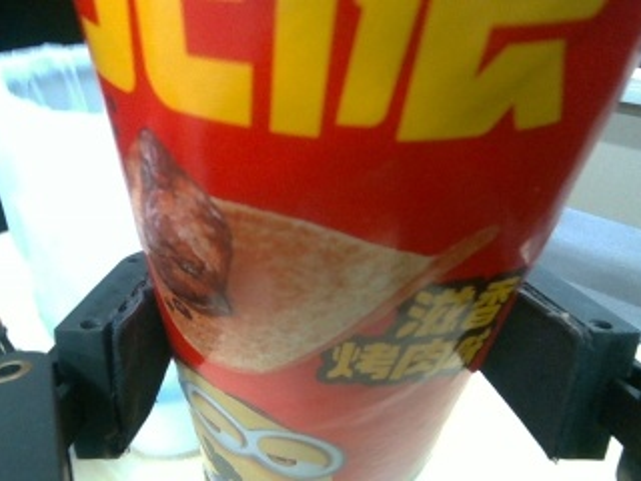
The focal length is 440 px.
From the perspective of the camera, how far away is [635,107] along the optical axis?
1317 millimetres

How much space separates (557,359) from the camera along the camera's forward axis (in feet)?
0.245

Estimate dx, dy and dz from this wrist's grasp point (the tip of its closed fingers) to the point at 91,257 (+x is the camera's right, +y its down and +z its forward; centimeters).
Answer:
(-9.5, 0.1, 6.3)

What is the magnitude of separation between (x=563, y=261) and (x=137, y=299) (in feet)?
6.485

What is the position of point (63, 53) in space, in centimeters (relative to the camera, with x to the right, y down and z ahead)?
(-17.8, -13.0, 28.5)

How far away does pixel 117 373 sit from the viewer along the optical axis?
0.223 feet

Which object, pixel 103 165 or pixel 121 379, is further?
pixel 103 165

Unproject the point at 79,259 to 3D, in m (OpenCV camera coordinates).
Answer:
(-0.103, 0.008, 0.177)

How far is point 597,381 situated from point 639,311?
6.020 ft

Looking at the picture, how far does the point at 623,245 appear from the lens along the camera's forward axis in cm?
195.2

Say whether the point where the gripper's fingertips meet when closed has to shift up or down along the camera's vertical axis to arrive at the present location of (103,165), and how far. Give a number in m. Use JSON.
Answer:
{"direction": "up", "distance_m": 0.035}

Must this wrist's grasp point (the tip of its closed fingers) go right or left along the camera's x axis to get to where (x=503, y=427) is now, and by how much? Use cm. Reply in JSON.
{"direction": "right", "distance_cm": 14.3}

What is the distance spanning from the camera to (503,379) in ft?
0.290

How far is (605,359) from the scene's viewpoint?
71 mm

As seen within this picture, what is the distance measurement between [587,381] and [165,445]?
0.282 metres

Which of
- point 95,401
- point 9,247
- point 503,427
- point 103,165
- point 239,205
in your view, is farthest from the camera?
point 9,247

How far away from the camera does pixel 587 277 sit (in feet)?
5.638

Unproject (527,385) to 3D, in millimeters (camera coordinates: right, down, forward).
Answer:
(37, 26, 82)

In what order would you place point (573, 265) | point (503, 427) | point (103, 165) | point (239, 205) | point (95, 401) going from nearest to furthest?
point (239, 205), point (95, 401), point (103, 165), point (503, 427), point (573, 265)

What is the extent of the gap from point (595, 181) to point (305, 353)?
1.640 meters

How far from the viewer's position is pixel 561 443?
0.076 meters

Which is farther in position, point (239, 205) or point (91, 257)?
point (91, 257)

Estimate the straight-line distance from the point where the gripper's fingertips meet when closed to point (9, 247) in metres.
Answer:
0.511

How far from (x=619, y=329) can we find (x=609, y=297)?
1836 mm

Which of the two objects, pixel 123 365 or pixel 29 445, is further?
pixel 123 365

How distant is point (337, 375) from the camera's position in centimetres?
6.4

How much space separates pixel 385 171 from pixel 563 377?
5.3 cm
